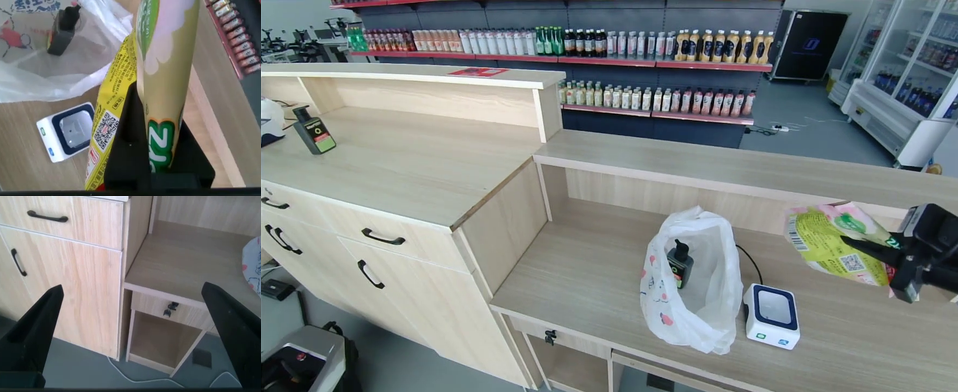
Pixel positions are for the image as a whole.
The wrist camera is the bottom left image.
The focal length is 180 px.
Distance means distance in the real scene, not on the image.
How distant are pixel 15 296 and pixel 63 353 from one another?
41.5 cm

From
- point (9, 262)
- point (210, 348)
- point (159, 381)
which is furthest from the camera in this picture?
point (210, 348)

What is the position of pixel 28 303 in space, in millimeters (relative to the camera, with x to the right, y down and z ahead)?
(-479, 45, 795)

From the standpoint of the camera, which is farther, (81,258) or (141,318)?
(141,318)

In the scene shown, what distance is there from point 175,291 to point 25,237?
479 mm

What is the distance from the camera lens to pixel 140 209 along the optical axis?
19.91 inches

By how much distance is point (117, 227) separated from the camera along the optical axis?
42.6cm

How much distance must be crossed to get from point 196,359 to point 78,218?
0.955 meters

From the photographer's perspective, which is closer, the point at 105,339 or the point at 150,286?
the point at 150,286

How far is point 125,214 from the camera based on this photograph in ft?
1.354

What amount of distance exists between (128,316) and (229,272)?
392mm

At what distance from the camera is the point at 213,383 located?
0.968 metres

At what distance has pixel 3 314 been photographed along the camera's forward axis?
989 mm

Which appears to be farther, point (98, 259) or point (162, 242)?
point (162, 242)

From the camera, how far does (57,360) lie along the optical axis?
0.958m

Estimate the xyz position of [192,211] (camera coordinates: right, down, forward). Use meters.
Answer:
(0.242, -0.327, 0.732)

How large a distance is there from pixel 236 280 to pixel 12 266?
2.556 ft

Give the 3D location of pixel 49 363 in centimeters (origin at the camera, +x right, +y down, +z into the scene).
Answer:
(-44.5, 38.6, 94.3)

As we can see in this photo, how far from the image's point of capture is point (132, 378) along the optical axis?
94.6cm

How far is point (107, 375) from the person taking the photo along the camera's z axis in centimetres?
94.1

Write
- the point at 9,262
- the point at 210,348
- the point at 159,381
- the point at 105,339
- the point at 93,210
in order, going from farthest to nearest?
the point at 210,348 → the point at 159,381 → the point at 105,339 → the point at 9,262 → the point at 93,210

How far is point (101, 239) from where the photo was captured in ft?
1.508

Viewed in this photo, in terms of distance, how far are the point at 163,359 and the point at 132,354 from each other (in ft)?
0.533
